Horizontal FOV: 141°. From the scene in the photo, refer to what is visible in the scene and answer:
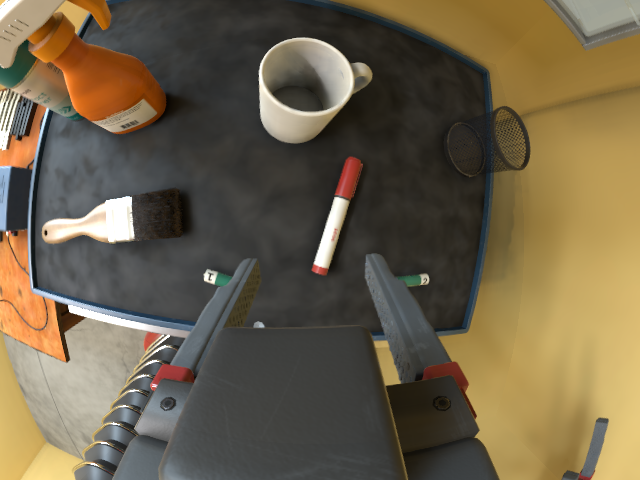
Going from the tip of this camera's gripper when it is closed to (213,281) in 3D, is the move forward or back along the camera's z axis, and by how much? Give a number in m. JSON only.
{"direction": "forward", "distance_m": 0.093}

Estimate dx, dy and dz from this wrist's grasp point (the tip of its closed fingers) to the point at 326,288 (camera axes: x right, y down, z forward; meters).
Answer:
(0.013, 0.039, 0.136)

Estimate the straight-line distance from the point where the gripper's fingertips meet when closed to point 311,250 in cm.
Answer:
12.8

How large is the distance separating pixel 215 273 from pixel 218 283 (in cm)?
1.1

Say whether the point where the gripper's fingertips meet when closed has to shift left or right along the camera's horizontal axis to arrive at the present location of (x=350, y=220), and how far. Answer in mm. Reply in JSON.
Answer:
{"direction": "right", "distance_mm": 41}

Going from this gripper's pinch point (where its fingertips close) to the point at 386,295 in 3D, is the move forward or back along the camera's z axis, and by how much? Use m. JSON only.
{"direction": "back", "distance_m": 0.051}

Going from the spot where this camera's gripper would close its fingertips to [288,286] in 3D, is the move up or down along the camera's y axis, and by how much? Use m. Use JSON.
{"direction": "down", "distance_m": 0.035}

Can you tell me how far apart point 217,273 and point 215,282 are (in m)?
0.01

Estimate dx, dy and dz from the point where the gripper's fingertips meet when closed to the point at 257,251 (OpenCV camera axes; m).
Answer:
(-0.064, -0.006, 0.114)

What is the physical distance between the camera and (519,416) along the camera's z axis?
0.34m

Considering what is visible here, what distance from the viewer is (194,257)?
266mm

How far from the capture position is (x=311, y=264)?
0.30m

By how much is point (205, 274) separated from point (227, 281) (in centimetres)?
2.5

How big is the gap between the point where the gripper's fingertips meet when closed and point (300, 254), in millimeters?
127

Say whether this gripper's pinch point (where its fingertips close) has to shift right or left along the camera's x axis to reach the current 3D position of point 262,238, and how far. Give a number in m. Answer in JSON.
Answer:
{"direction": "left", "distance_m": 0.058}

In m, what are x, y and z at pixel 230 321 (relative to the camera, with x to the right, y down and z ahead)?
(-0.039, 0.035, 0.105)

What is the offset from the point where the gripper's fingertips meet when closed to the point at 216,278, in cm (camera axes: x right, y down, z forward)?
(-10.6, 2.3, 9.4)

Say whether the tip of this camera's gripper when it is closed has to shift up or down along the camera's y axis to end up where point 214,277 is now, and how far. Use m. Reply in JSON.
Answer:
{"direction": "down", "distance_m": 0.022}

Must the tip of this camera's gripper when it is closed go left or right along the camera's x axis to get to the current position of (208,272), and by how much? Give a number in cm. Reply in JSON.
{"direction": "left", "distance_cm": 11.5}

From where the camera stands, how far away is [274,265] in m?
0.29
